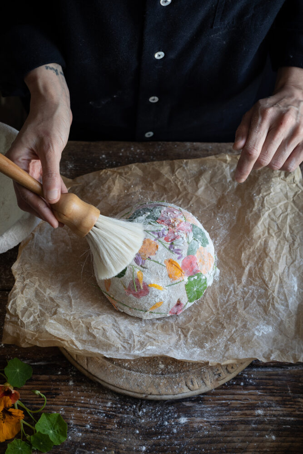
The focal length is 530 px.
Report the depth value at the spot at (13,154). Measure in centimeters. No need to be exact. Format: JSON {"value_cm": 76}
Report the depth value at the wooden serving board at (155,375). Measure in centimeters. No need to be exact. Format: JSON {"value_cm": 80}
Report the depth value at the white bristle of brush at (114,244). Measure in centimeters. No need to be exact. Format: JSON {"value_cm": 78}
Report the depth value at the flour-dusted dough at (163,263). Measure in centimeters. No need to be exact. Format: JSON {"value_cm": 80}
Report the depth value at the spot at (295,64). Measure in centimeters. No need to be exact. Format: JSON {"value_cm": 85}
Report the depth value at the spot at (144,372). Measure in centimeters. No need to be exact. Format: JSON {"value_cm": 80}
